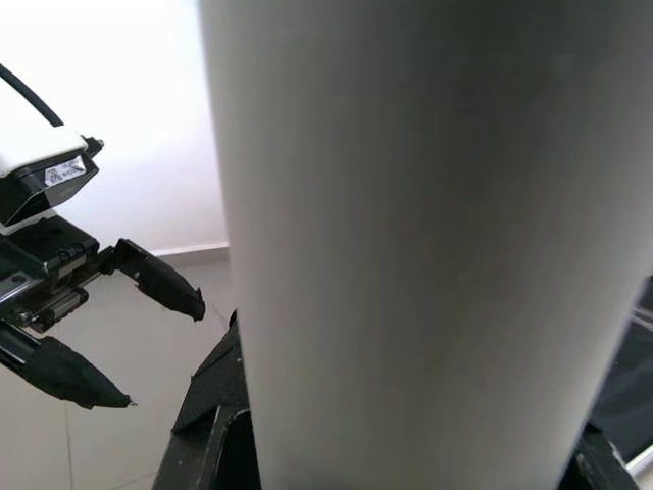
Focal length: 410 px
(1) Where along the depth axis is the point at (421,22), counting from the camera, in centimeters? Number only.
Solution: 3.8
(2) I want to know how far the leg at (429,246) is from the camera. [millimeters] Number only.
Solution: 44
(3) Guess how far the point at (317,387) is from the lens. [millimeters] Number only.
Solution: 56
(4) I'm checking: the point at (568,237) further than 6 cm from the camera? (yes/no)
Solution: No
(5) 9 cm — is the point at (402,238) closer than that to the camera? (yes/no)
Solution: Yes
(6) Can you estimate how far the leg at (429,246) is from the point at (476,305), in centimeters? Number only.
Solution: 0.9
